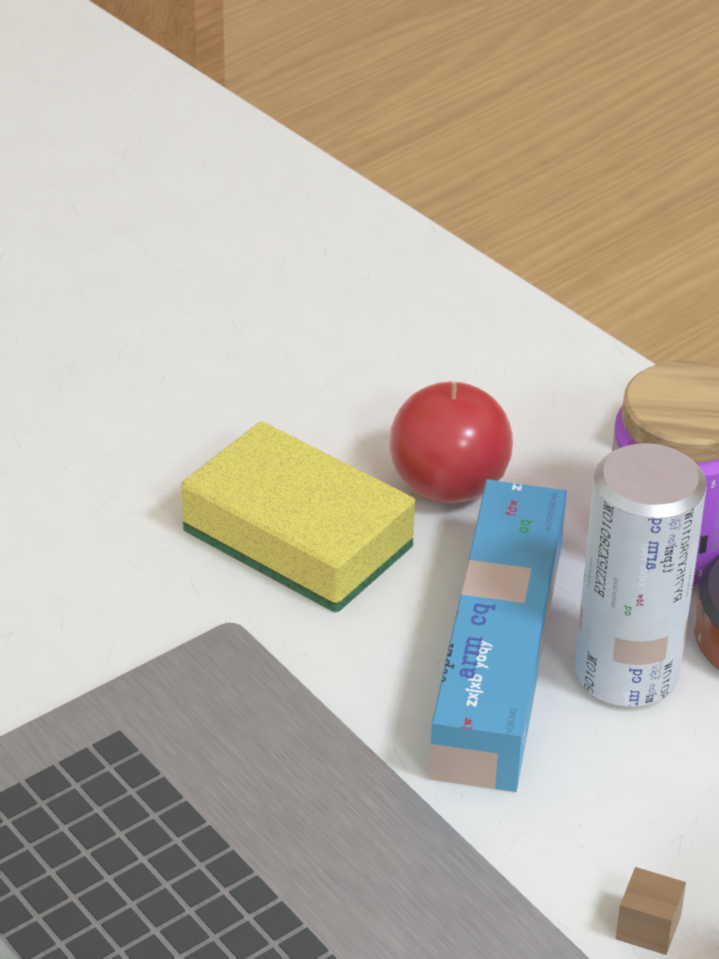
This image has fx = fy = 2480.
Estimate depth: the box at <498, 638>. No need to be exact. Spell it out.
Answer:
Forty-eight inches
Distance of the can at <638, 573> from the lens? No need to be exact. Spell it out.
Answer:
Forty-six inches
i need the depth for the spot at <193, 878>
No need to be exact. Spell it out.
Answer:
Forty-five inches
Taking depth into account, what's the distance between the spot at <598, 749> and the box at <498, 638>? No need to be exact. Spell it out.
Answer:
Three inches
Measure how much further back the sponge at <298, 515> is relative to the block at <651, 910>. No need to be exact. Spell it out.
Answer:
Seven inches
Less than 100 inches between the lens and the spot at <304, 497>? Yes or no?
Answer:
Yes
